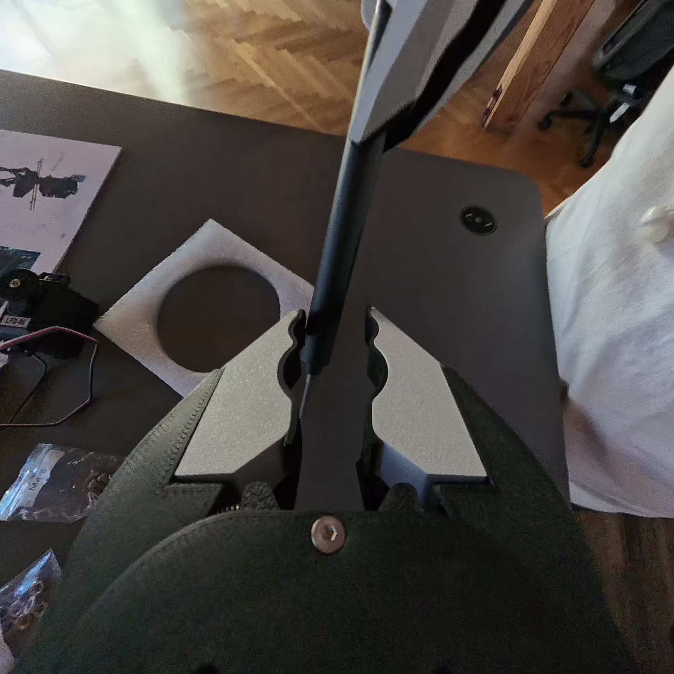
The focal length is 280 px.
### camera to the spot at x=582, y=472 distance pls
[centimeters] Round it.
23

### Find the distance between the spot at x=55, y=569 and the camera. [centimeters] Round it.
16

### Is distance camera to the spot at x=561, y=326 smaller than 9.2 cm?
No

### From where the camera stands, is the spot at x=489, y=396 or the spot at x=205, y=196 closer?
spot at x=489, y=396

